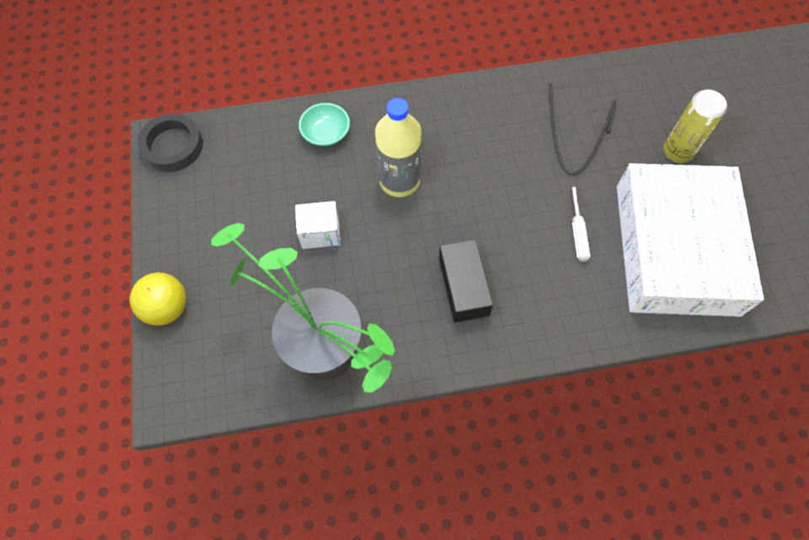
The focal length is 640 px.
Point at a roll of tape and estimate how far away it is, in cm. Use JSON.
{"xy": [163, 126], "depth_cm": 113.2}
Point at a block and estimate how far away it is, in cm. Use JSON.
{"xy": [465, 281], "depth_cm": 96.8}
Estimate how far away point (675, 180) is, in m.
1.010
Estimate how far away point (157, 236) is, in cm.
105.8
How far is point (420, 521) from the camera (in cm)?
153.7
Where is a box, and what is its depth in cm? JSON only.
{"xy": [318, 224], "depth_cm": 100.0}
